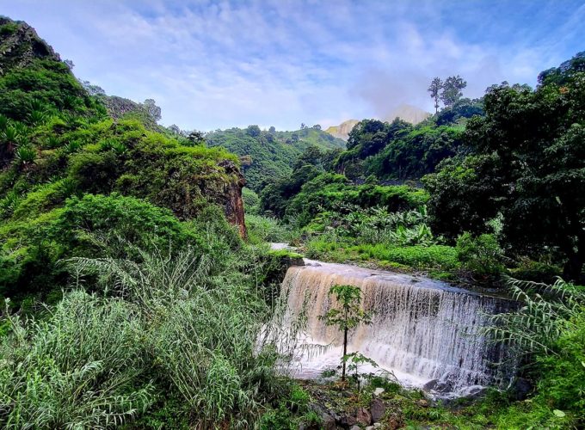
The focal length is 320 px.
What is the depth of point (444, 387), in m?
6.109
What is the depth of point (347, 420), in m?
4.504
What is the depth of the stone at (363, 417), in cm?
463.7
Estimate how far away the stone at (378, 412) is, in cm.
486.3
